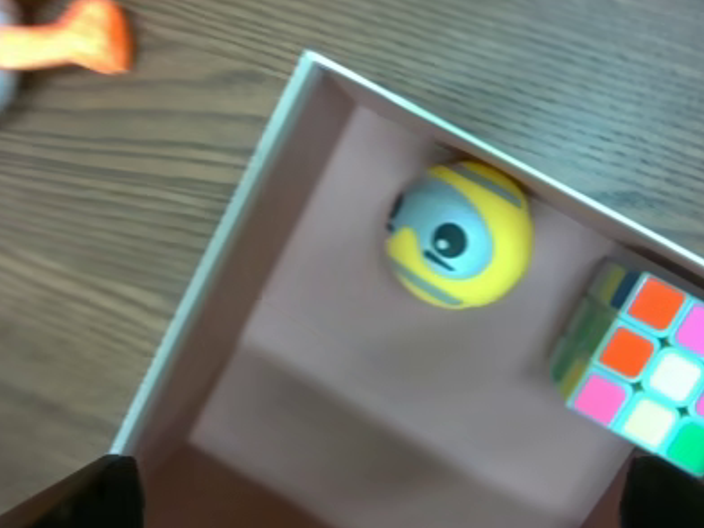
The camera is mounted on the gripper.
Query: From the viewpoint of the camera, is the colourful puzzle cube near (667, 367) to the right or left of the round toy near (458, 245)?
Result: Right
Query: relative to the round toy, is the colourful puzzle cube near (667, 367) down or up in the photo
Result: Down
